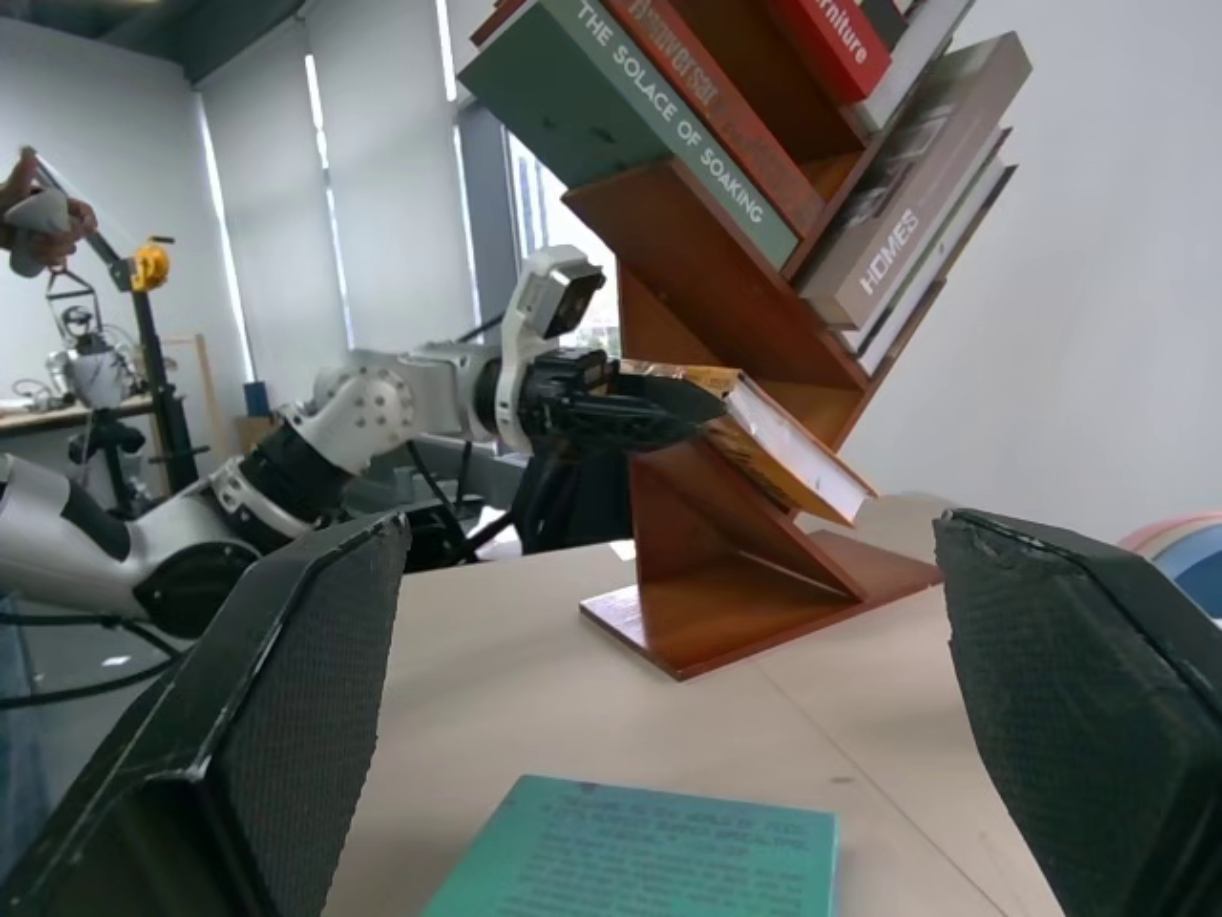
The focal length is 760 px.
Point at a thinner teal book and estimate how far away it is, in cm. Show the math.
Pixel: (566, 849)
Endpoints: (474, 846), (837, 846)
Size in pixels = 837 - 474 = 363 px
Real size ≈ 14.4 cm
Distance from the camera = focal length × real size / size in pixels = 760 × 14.4 / 363 = 30.1 cm
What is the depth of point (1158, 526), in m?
0.292
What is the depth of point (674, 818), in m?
0.290
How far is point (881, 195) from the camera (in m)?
0.449
